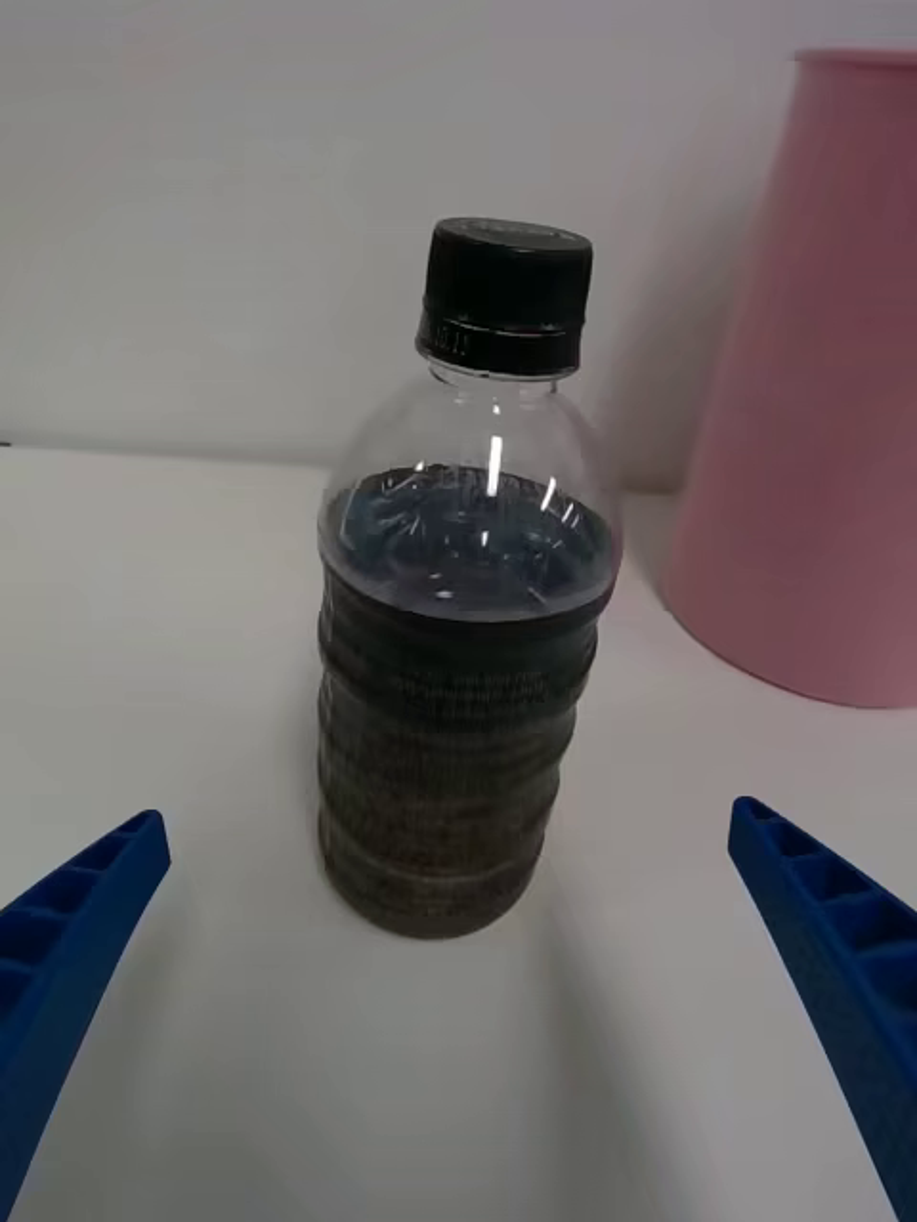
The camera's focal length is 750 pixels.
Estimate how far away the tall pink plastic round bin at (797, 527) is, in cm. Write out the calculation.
Physical size ≈ 22.0 cm
Opposite edges: (791, 105), (791, 688)
Size in the image = 688 - 105 = 583 px
Depth = focal length * physical size / size in the image = 750 * 22.0 / 583 = 28.3 cm
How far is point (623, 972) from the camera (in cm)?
20.7
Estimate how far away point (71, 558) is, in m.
0.357
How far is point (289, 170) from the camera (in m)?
0.366
